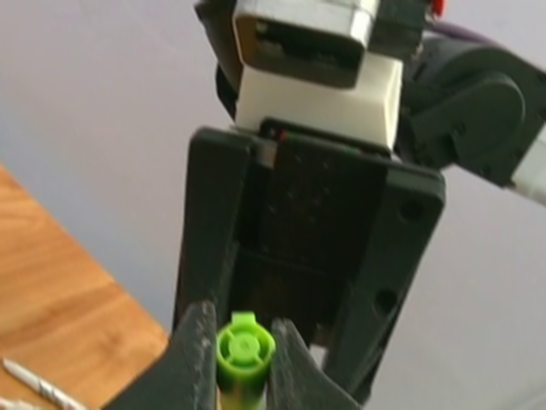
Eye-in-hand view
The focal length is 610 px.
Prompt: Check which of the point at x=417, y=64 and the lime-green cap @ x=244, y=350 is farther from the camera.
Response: The point at x=417, y=64

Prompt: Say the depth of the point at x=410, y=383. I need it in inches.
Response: Roughly 28.5 inches

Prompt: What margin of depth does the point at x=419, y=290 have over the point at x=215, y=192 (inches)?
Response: Roughly 19.8 inches

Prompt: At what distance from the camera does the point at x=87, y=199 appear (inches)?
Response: Roughly 30.0 inches

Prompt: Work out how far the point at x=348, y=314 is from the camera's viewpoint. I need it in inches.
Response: Roughly 8.1 inches

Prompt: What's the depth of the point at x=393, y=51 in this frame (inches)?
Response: Roughly 7.6 inches

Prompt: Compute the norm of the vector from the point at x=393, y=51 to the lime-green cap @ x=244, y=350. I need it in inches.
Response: Roughly 4.6 inches

